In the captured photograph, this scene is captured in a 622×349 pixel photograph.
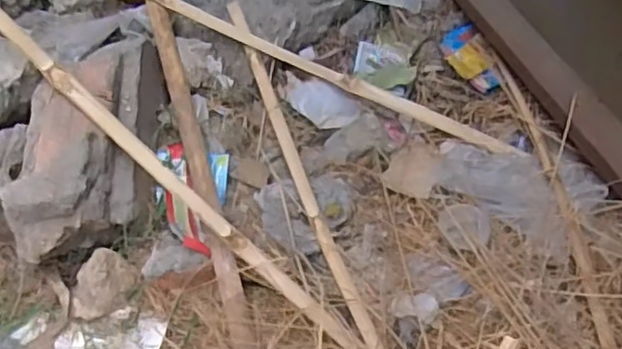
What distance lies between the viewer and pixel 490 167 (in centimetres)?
92.1

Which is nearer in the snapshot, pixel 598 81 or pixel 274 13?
pixel 598 81

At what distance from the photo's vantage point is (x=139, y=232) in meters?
0.886

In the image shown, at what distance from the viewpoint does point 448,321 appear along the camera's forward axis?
0.812 meters

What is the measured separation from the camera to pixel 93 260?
0.855m

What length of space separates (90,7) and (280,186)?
0.494 metres

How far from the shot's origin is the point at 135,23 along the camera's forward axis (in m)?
1.037

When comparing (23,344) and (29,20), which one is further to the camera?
(29,20)

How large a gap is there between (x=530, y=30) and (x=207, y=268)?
1.963 ft

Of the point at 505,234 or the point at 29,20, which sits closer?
the point at 505,234

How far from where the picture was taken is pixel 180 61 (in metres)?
0.998

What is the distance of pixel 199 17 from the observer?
104.4 centimetres

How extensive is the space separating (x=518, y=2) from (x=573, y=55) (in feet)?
0.464

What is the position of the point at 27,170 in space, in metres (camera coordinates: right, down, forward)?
(-0.380, -0.005, 0.852)

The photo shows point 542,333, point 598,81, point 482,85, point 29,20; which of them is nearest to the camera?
point 542,333

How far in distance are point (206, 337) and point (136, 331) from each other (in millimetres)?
92

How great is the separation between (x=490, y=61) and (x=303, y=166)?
357 millimetres

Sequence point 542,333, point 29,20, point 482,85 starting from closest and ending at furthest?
1. point 542,333
2. point 482,85
3. point 29,20

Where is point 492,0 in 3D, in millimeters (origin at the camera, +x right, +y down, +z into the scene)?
(292, -281, 1036)

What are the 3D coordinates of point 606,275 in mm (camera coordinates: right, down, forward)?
(372, 127, 812)

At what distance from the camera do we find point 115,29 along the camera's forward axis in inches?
41.46

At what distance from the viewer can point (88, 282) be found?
847mm

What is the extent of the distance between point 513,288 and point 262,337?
0.325 metres
